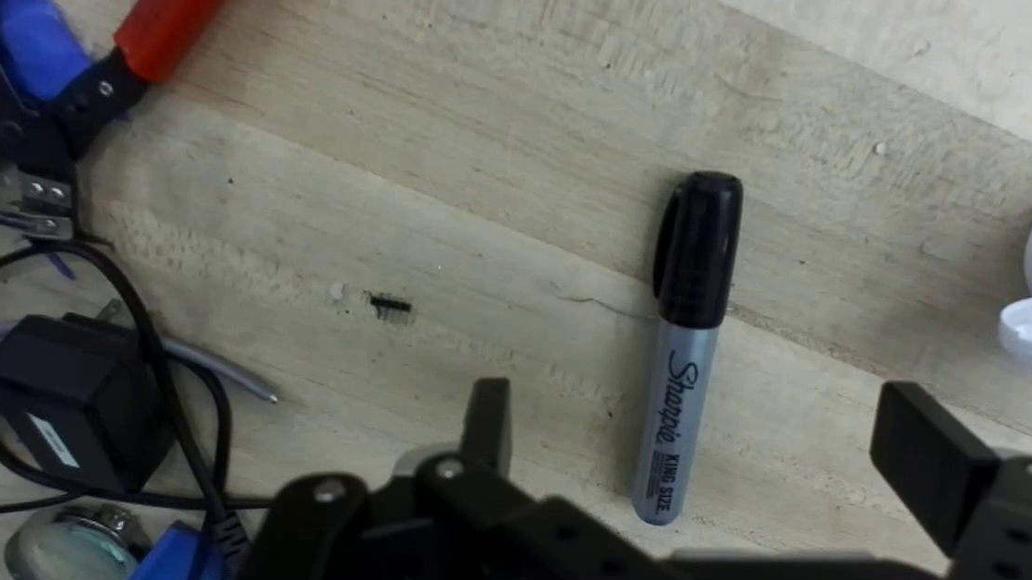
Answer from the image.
> What's the camera depth reading for the marker?
0.22 m
> open gripper how much for the black adapter?
0.08 m
> distance from camera to the black adapter?
0.23 m
